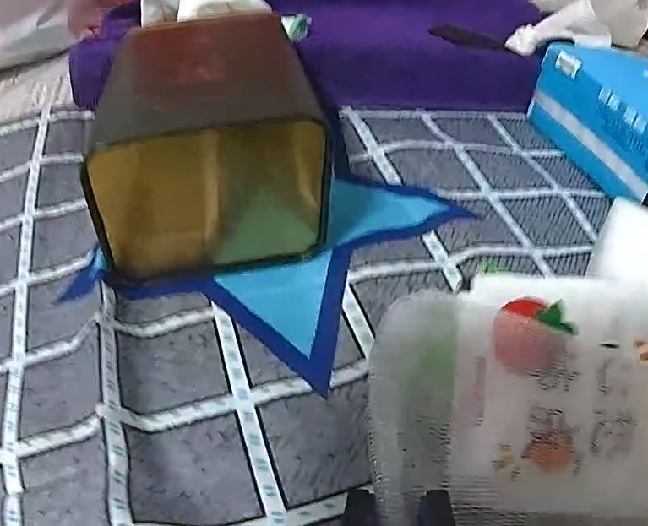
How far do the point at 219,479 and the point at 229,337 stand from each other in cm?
5.1

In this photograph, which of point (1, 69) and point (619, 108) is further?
point (1, 69)

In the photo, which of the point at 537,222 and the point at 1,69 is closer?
the point at 537,222

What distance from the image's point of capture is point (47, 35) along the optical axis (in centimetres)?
35.3

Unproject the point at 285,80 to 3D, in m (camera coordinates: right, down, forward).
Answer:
(-0.014, -0.064, 0.174)

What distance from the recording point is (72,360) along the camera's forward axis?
0.158m

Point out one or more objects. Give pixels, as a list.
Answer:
- mesh bag [539, 413]

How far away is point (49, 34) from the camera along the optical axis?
35.3 cm

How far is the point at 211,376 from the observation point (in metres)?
0.157

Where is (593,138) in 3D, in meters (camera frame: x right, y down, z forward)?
(0.139, -0.073, 0.247)

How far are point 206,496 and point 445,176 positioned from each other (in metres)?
0.175

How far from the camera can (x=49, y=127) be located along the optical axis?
0.254 m

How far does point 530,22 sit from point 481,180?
258 millimetres

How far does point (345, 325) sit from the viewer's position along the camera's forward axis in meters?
0.172

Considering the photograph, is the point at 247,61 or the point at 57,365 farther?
the point at 247,61

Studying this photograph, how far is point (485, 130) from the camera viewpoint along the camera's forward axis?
0.282 m

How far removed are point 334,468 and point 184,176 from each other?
10.0 cm

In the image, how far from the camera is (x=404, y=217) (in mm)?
215
